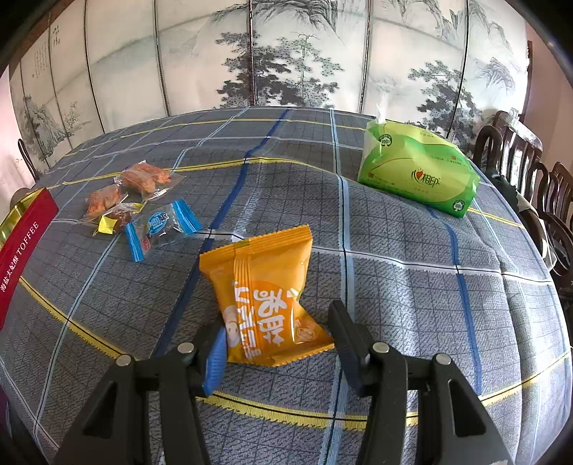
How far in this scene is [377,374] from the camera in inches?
2.57

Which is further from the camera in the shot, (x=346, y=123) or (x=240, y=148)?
(x=346, y=123)

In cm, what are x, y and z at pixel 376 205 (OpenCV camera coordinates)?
(8.0, -3.5, 17.3)

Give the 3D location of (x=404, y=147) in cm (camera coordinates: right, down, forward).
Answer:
(12.2, -9.9, 17.8)

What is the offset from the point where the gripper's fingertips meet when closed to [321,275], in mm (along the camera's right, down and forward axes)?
(24, -18, 11)

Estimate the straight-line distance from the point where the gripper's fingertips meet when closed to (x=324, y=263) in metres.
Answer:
0.041

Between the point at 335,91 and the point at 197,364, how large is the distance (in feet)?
3.502

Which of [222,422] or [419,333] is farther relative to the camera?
[419,333]

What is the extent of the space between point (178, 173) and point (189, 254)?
142mm

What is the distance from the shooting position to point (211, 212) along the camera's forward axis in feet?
0.613

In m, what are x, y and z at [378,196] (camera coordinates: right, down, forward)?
(0.085, -0.045, 0.178)

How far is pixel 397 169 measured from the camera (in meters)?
0.184

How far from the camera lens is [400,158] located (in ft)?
0.591

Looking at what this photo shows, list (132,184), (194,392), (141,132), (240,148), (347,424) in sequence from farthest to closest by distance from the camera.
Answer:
1. (141,132)
2. (240,148)
3. (132,184)
4. (347,424)
5. (194,392)

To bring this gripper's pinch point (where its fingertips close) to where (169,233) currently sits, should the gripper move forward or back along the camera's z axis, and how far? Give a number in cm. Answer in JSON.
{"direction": "forward", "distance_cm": 2.8}

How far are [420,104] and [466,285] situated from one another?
1.066m

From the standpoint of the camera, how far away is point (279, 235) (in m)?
0.124

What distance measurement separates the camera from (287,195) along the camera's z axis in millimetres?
195

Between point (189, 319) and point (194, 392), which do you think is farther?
point (189, 319)

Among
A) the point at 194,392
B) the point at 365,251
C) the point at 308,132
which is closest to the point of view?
the point at 194,392

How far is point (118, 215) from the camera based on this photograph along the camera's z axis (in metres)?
0.161

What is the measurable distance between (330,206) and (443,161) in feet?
0.446

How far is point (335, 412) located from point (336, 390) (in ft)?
0.042

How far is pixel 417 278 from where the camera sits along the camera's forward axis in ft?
0.454

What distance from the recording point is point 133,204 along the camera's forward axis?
17.8 cm

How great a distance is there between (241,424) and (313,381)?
0.044 metres

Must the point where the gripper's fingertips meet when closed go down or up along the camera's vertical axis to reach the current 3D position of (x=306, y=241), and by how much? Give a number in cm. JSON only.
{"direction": "up", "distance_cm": 3.9}
